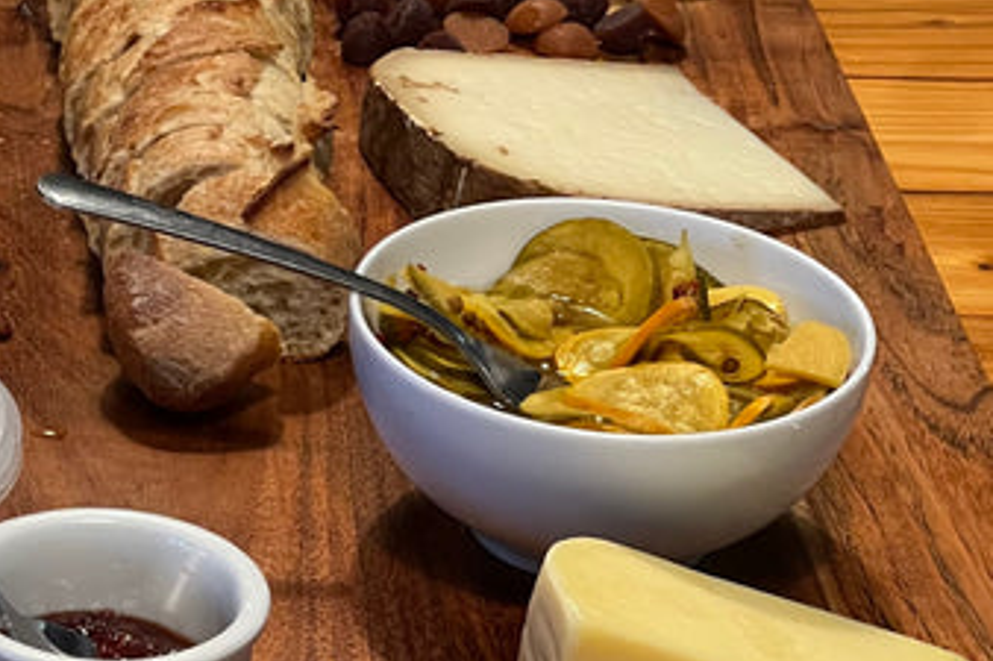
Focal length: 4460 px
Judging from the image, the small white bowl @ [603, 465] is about 4.7 inches long.
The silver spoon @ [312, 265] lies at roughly 43.8 inches from the camera.
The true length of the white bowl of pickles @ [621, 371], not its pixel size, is 4.9 inches.
